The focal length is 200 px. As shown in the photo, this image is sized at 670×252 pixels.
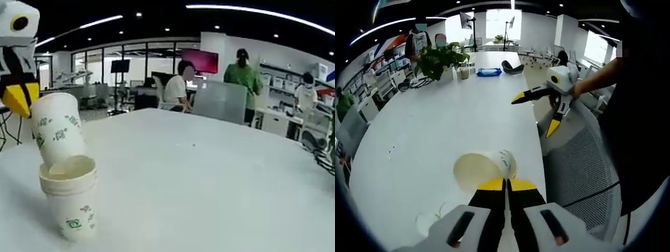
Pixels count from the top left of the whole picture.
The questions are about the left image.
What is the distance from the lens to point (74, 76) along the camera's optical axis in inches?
185.07

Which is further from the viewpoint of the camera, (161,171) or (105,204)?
(161,171)

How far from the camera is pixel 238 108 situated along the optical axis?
1558 mm

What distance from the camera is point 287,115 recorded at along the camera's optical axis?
8.658 feet

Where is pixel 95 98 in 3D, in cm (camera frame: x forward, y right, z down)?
(499.2, -188.5, -78.4)

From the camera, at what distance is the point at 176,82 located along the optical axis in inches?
92.03

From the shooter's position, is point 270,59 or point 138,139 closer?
point 138,139

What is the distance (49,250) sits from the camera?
17.1 cm

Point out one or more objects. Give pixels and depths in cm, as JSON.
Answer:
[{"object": "tilted paper cup", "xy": [58, 133], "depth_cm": 18.5}, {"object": "table", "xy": [202, 206], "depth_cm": 31.4}]

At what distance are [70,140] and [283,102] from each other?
5162 millimetres

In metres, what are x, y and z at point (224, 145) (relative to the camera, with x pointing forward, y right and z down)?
(0.677, 0.204, 0.064)

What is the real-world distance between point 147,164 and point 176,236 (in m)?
0.238

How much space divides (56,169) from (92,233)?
0.327 feet

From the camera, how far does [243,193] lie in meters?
0.372

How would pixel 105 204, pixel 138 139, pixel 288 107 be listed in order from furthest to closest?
pixel 288 107 → pixel 138 139 → pixel 105 204

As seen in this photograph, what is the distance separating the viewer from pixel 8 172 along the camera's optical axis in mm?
349

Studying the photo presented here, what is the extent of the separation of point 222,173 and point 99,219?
0.309 meters

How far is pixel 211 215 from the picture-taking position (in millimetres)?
291
